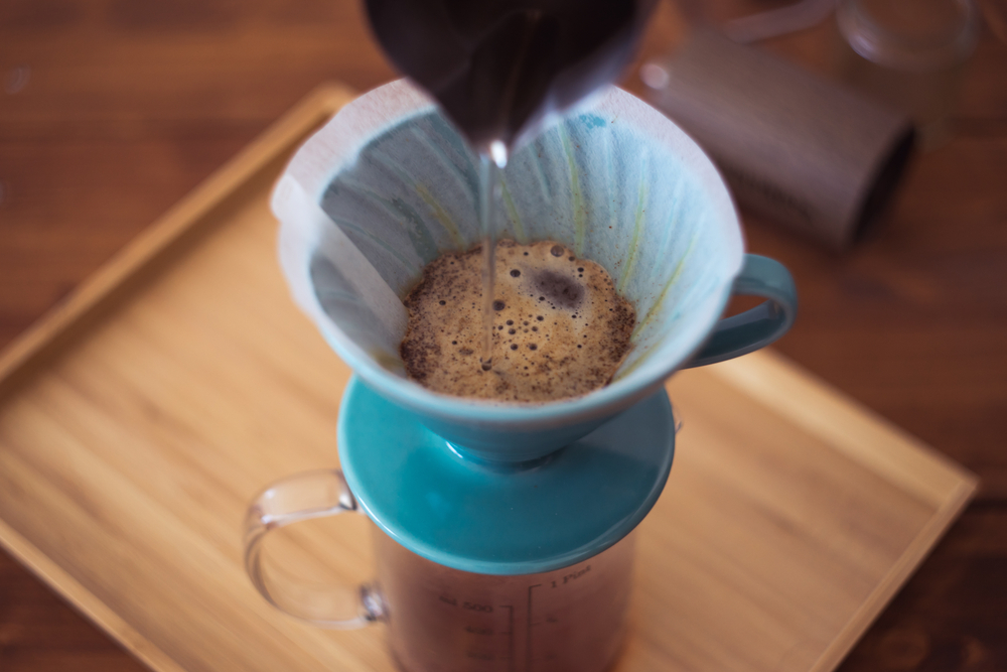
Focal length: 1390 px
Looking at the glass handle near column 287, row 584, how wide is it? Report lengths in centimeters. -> 3.8 centimetres
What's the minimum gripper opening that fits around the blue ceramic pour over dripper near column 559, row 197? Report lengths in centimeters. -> 12.0 centimetres
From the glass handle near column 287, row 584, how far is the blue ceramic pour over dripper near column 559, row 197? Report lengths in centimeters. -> 15.5 centimetres
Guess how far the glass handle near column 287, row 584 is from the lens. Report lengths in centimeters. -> 44.5 centimetres
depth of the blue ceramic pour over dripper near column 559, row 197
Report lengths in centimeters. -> 39.3 centimetres
